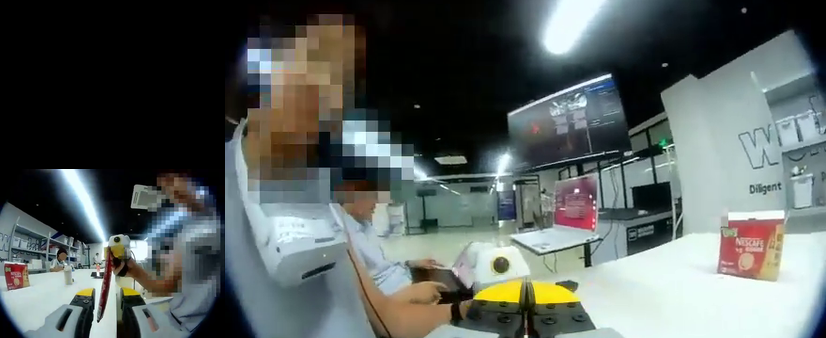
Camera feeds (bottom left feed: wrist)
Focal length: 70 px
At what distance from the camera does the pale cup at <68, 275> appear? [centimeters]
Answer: It's about 54.7cm away.
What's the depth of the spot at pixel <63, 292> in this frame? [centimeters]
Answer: That's 35.7cm.
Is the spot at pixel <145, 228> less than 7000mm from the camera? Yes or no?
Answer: Yes
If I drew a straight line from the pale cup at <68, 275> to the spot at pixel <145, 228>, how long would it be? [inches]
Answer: Around 171.9in, point to point.
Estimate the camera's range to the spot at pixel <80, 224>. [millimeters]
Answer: 3210mm from the camera.
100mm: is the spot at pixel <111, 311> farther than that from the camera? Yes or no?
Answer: Yes
